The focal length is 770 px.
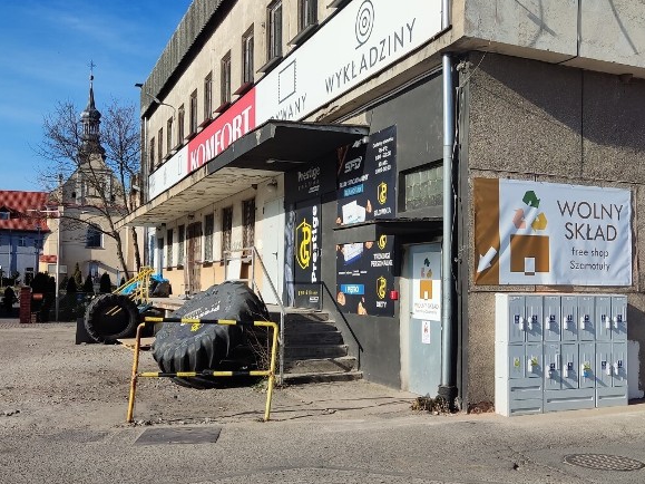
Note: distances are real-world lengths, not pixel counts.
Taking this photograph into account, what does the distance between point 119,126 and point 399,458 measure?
31027 millimetres

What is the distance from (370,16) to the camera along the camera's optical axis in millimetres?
11369

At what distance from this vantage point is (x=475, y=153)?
961 cm

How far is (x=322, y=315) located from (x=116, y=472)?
7149 mm

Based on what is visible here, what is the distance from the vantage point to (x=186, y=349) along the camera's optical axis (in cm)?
1141

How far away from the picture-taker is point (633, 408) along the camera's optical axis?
32.0ft

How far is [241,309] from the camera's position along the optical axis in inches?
473

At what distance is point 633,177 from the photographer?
1075cm

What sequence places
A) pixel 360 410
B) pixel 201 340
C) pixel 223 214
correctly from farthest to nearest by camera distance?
pixel 223 214
pixel 201 340
pixel 360 410

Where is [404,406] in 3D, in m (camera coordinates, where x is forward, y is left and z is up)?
(9.74, -1.05, -2.09)

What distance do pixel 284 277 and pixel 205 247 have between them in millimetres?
8676

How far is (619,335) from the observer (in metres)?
9.84

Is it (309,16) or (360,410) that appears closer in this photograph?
(360,410)

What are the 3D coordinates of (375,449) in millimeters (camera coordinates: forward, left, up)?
(7261, -507, -1971)

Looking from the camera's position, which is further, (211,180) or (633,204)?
(211,180)

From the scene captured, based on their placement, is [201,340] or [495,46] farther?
[201,340]

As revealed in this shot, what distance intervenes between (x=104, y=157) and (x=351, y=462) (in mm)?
31215

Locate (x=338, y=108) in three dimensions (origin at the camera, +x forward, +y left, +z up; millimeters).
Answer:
(12703, -258, 2184)

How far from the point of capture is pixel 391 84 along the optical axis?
11.1m

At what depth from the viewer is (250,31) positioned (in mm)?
17960

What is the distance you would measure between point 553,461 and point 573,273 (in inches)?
154

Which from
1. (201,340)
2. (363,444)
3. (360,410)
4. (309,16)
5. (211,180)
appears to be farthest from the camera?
(211,180)

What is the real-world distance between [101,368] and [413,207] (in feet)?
22.2
